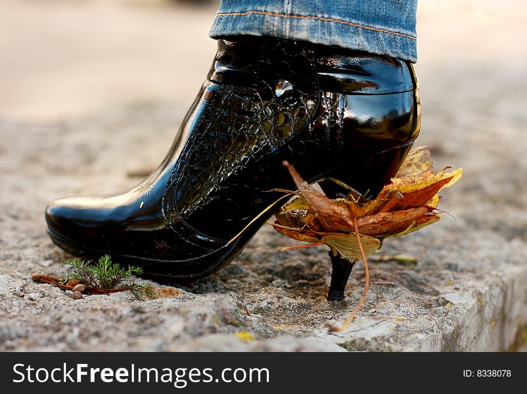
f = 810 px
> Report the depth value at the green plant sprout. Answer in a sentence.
Along the camera's viewing axis, the green plant sprout is 0.498 meters out.
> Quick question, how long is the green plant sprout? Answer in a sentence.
The actual length of the green plant sprout is close to 0.057 meters.
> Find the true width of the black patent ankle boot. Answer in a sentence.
A grasp on the black patent ankle boot requires a jaw opening of about 0.088 meters.
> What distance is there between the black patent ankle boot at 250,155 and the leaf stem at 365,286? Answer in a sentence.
The segment joining the black patent ankle boot at 250,155 and the leaf stem at 365,286 has a length of 0.102 meters.
